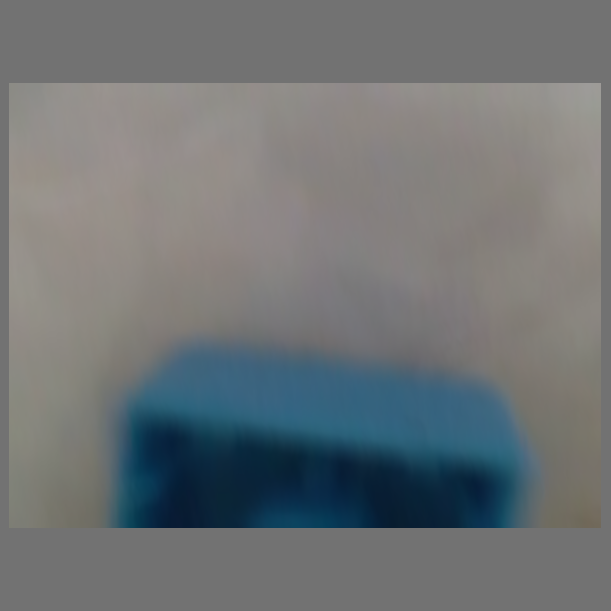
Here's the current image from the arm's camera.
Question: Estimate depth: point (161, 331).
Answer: 0.087m

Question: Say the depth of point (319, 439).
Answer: 0.066m

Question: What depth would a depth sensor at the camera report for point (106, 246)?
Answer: 0.085m

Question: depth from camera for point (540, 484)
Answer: 0.086m

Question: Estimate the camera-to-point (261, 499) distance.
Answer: 0.074m

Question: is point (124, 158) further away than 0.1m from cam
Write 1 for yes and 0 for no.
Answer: 0

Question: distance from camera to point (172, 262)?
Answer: 0.085m

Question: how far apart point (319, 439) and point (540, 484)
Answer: 0.032m

